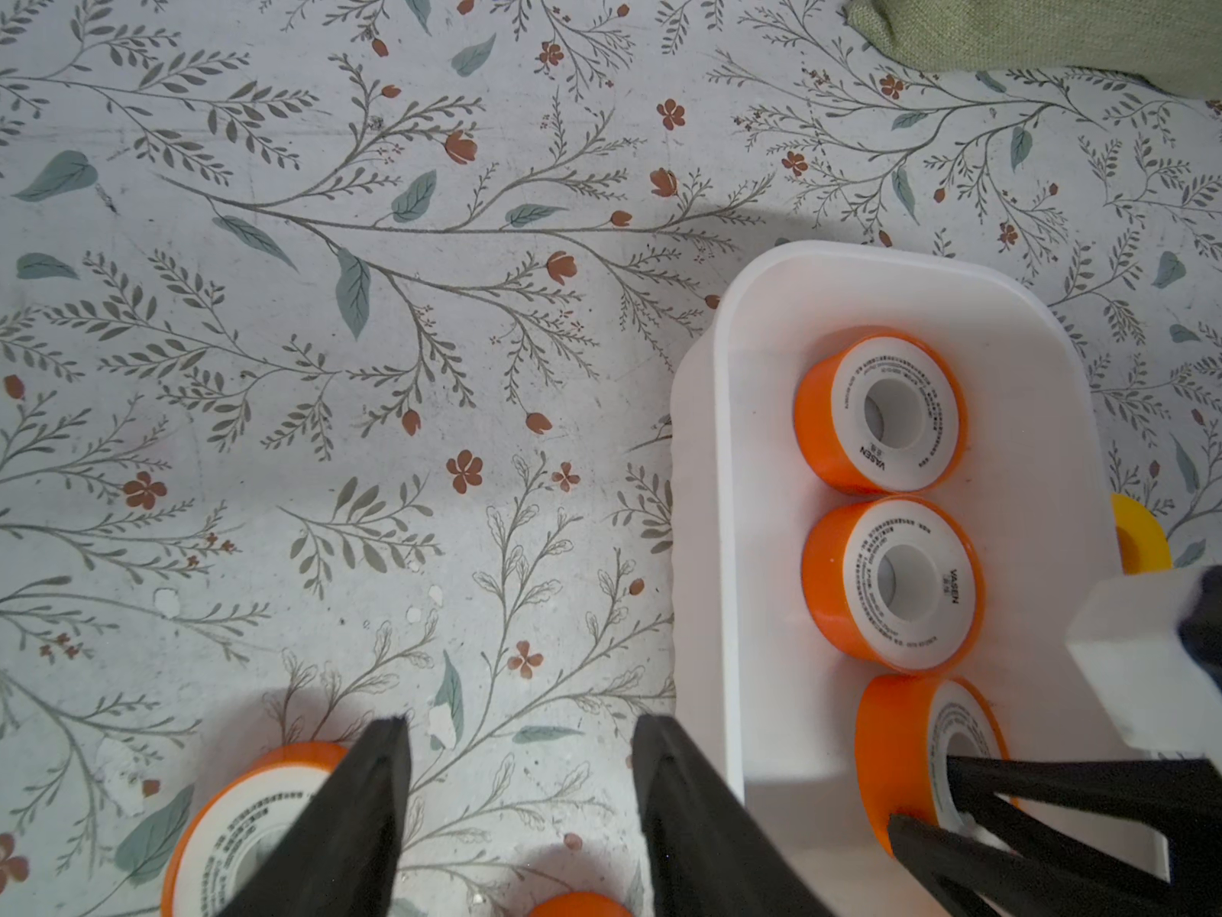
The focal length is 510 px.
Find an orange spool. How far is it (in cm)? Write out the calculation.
Pixel: (888, 568)
Edge pixels: (808, 608), (980, 570)
Span in pixels = √((980 − 808)² + (608 − 570)²) = 176 px
True span ≈ 7.4 cm
Depth = focal length × true span / span in pixels = 510 × 7.4 / 176 = 21.4 cm
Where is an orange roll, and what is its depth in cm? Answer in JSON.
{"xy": [878, 399], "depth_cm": 24.0}
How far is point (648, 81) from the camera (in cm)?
27.3
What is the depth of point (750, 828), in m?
0.065
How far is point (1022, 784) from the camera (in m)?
0.169
